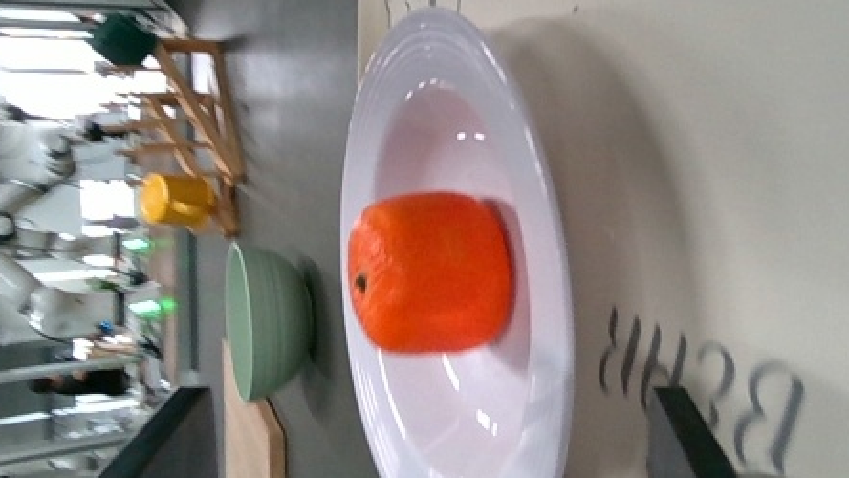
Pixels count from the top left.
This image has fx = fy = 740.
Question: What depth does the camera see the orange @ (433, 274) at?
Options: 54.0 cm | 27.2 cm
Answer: 27.2 cm

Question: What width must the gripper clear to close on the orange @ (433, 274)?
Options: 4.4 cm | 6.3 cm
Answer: 6.3 cm

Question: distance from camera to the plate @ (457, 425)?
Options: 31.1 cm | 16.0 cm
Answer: 31.1 cm

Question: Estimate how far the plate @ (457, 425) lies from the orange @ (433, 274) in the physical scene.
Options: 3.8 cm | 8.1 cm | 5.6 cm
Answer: 8.1 cm

